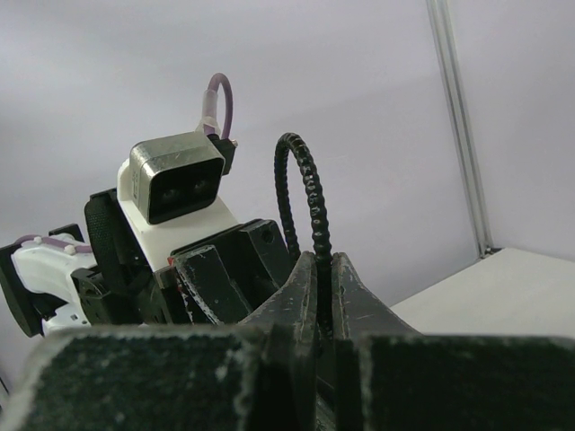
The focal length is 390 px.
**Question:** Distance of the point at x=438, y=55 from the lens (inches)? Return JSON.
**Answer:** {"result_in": 34.1}

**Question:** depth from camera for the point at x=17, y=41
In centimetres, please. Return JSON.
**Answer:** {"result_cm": 63.5}

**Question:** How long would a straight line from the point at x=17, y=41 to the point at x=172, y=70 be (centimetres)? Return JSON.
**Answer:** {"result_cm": 22.4}

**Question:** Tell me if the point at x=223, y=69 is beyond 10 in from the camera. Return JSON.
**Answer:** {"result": true}

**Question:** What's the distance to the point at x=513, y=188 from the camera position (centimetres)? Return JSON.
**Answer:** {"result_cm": 83.1}

